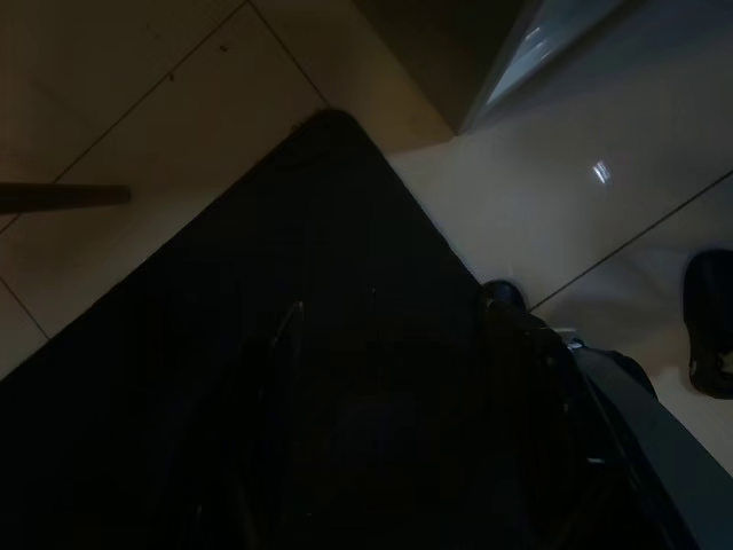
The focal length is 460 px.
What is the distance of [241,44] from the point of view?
0.626 metres

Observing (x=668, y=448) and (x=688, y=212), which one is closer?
(x=668, y=448)

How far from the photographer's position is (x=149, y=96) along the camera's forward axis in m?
0.664

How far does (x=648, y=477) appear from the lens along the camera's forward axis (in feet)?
0.210

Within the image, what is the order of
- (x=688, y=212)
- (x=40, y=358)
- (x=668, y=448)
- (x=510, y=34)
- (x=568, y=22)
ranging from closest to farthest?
(x=668, y=448) < (x=510, y=34) < (x=568, y=22) < (x=688, y=212) < (x=40, y=358)

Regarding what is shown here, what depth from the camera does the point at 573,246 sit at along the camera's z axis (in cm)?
60.6

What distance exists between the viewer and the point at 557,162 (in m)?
0.590

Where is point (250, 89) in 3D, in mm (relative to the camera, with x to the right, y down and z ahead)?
(-162, -260, 633)

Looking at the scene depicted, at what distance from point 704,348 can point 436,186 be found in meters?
0.406

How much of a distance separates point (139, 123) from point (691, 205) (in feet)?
2.523

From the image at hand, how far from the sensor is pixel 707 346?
1.921 feet

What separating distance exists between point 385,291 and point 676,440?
562 millimetres

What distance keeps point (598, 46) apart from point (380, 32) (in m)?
0.269

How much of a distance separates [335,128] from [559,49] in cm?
28.6

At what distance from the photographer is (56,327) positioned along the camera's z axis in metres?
0.758

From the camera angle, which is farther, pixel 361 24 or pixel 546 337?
pixel 361 24

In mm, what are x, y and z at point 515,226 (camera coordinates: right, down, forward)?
(200, -68, 612)

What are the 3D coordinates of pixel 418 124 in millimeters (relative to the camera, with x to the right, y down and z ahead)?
(68, -201, 604)

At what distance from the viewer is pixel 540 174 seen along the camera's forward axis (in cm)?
59.6

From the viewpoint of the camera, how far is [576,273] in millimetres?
611

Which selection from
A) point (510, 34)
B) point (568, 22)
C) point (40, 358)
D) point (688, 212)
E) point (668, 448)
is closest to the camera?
point (668, 448)

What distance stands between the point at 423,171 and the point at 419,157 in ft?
0.061

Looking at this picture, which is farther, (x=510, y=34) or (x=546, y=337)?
(x=510, y=34)
